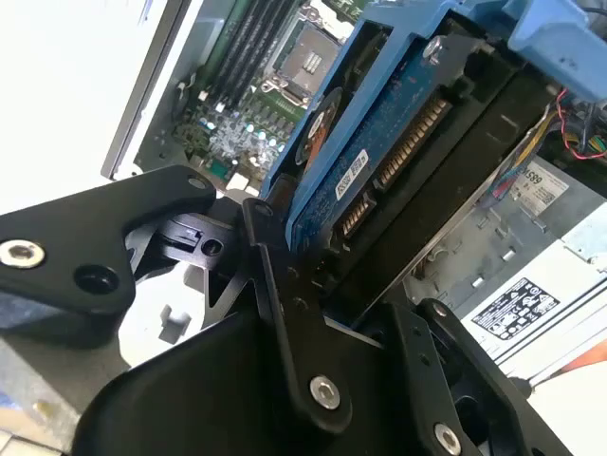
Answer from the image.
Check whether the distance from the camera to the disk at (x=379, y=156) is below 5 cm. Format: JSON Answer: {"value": false}
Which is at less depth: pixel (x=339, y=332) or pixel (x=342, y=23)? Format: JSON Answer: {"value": "pixel (x=339, y=332)"}
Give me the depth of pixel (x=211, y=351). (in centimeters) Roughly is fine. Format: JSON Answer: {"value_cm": 7}
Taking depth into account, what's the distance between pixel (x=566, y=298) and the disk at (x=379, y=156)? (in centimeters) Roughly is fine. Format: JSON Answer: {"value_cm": 34}
